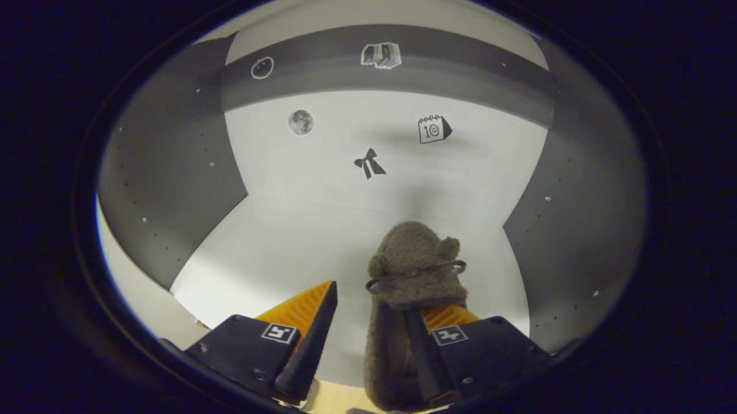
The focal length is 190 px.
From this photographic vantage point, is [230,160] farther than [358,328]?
Yes

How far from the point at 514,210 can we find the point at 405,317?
263mm

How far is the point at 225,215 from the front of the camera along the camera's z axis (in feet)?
0.880

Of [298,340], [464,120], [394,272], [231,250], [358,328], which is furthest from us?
[231,250]

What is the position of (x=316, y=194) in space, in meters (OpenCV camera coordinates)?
(-0.088, -0.032, 0.300)

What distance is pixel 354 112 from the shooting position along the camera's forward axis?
0.199 meters

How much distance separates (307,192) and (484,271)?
309 mm

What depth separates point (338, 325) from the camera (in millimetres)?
152

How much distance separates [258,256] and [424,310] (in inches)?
8.82

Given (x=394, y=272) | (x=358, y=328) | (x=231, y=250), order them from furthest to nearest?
(x=231, y=250)
(x=358, y=328)
(x=394, y=272)

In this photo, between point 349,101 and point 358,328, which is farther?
point 349,101

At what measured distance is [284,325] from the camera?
2.87 inches

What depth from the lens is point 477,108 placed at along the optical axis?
159 millimetres

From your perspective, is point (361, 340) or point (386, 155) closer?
point (361, 340)

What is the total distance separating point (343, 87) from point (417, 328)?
27.0 centimetres

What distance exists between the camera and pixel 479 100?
151 mm

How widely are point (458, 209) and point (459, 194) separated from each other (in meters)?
0.031

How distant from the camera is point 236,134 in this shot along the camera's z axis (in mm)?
232

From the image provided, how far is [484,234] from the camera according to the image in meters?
0.258

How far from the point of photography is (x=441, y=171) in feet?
0.755

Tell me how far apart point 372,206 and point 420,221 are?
83mm

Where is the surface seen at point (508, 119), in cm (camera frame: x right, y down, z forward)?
(17.8, -13.3, 15.3)

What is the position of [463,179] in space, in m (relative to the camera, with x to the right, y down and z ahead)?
(0.132, -0.051, 0.229)
